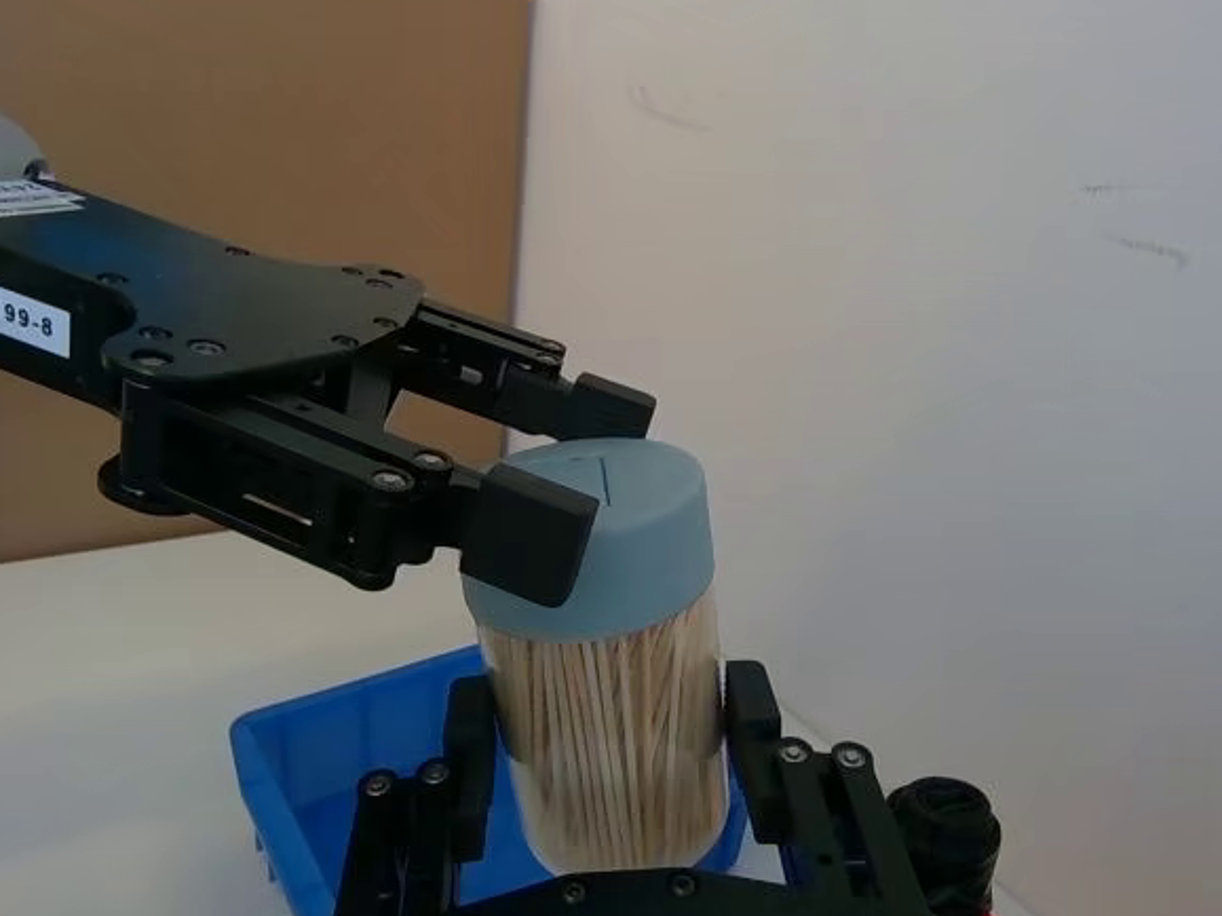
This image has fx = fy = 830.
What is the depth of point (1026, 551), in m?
0.429
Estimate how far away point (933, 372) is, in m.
0.464
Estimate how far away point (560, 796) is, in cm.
14.9
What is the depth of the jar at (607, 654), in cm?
14.7
